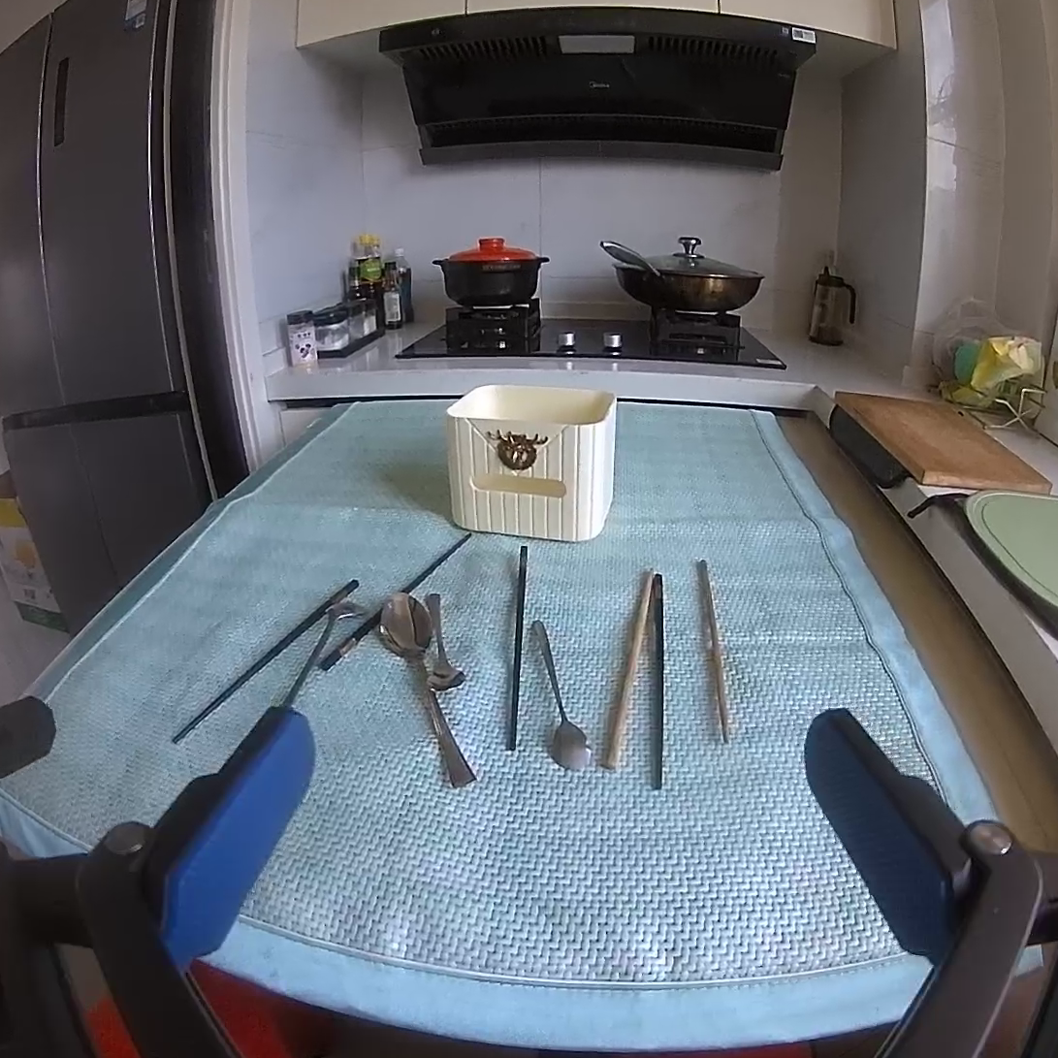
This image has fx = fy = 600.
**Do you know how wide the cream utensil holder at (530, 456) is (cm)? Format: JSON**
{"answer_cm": 16.5}

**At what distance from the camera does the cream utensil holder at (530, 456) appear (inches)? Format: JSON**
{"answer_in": 22.4}

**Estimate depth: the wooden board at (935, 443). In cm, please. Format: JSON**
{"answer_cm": 65.7}

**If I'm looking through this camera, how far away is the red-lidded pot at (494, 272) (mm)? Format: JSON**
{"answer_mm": 1148}

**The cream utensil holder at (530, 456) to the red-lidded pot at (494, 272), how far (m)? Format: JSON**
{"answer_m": 0.751}

